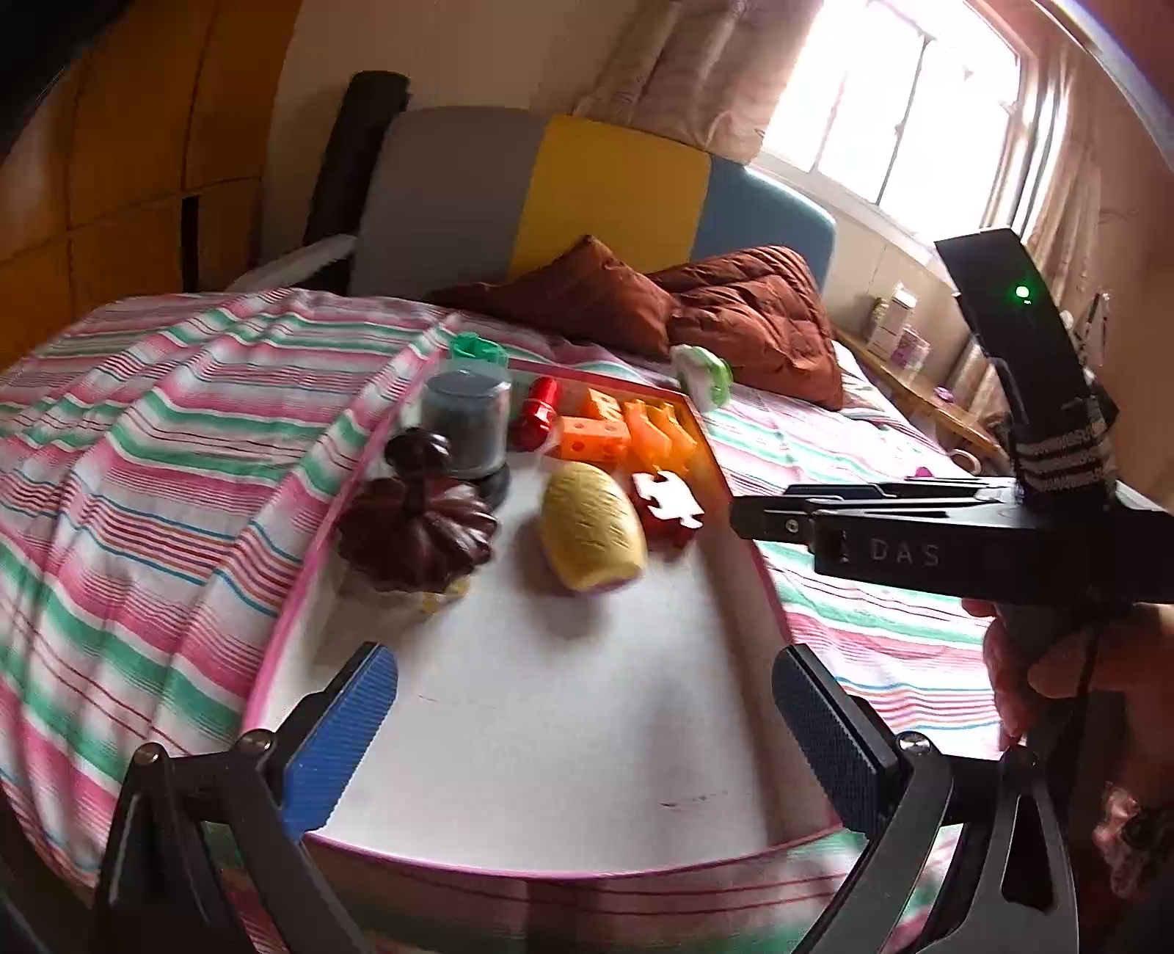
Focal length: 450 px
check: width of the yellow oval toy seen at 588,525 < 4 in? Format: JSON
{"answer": true}

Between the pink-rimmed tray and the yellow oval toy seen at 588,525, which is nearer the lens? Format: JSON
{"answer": "pink-rimmed tray"}

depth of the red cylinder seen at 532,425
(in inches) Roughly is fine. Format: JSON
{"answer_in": 10}

